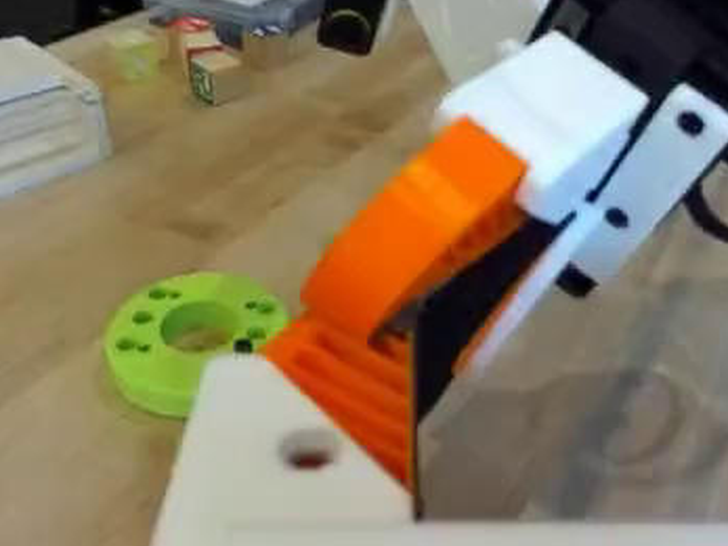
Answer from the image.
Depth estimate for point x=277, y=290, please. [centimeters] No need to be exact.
That's 44 cm.
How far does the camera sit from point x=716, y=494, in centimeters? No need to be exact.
34 cm.
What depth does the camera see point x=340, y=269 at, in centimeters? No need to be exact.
Looks like 17 cm.
